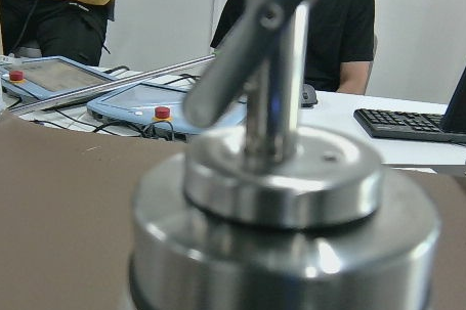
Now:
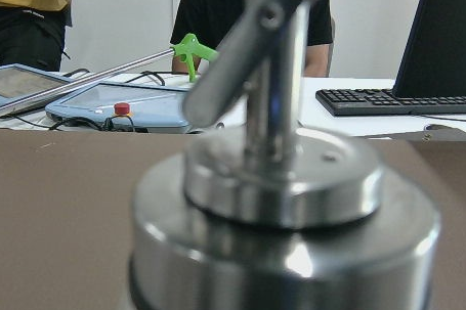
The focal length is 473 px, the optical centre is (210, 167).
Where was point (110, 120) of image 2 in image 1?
[153, 125]
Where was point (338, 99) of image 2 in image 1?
[377, 121]
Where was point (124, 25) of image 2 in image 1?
[164, 22]
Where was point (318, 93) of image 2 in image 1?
[356, 112]
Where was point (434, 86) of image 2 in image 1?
out of view
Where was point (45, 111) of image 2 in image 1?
[86, 107]
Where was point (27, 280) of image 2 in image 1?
[74, 288]
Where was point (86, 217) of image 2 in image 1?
[131, 227]
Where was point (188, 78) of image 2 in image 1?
hidden
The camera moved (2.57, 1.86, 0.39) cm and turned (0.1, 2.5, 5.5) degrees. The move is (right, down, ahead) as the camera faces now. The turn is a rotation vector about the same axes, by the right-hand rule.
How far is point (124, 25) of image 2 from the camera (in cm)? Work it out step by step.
In image 1: (164, 22)
Lens distortion: small
Without the rotation = (164, 22) rotated by (-0.1, -2.5, -5.5) degrees = (129, 28)
Parallax in x = 129 - 124 = 5 px, too small to triangulate
Estimated depth ~ 238.5 cm
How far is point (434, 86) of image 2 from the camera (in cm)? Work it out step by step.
In image 1: out of view, so can't triangulate
Estimated depth ~ 64.6 cm
